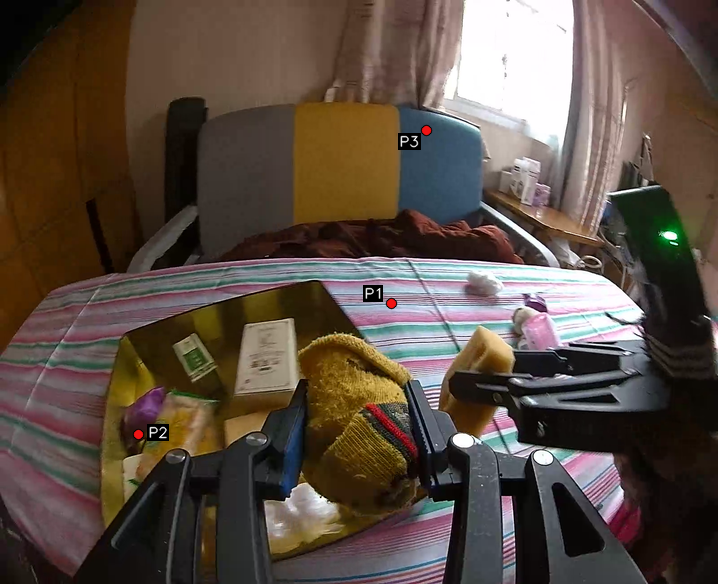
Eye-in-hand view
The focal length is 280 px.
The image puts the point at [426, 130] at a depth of 85.3 centimetres.
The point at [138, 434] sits 18.4 centimetres from the camera.
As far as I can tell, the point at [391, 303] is 40.6 centimetres from the camera.
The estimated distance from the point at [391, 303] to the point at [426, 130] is 84.5 centimetres.
